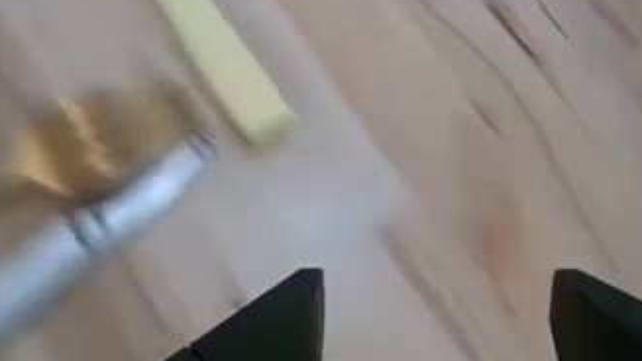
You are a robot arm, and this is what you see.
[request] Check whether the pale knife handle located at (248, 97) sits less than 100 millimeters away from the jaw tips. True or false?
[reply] False.
